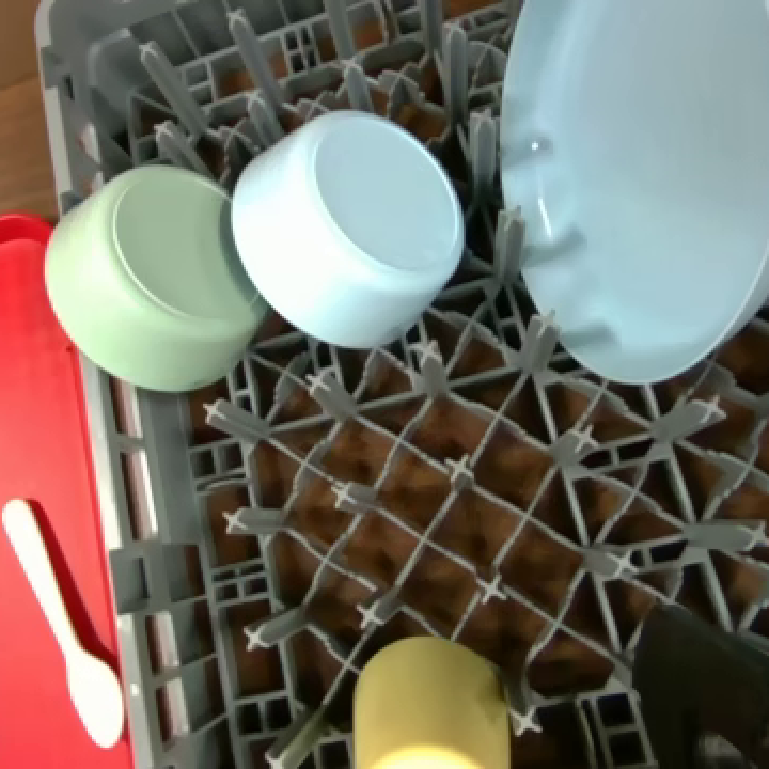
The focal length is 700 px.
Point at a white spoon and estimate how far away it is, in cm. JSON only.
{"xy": [92, 682], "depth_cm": 39.9}
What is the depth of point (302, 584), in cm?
38.7
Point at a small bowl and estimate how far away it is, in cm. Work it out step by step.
Location: (349, 231)
Endpoints: (272, 150), (426, 304)
Apparent span = √((426 − 272)² + (304 − 150)²) = 218 px
Physical span ≈ 10.1 cm
Distance from the camera = focal length × physical span / apparent span = 700 × 10.1 / 218 = 32.4 cm
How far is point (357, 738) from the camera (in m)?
0.294
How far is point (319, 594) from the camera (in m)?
0.383
